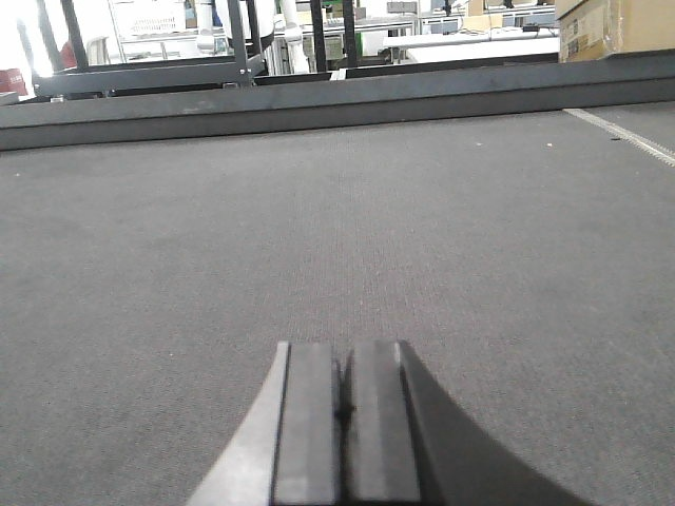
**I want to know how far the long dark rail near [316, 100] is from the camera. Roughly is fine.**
roughly 91 centimeters

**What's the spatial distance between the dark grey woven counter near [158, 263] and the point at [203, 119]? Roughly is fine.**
roughly 50 centimeters

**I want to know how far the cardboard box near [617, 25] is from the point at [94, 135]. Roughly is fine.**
roughly 90 centimeters

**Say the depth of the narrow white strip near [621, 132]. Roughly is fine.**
roughly 75 centimeters

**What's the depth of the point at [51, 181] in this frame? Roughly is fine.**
roughly 76 centimeters

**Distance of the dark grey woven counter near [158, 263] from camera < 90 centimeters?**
yes

